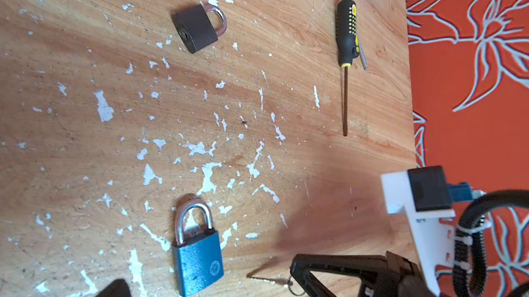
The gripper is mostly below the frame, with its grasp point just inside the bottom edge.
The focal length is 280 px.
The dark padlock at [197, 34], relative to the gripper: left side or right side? left
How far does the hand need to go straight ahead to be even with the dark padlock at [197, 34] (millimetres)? 185
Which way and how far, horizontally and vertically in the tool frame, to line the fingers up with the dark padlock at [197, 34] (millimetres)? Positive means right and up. -52, 54
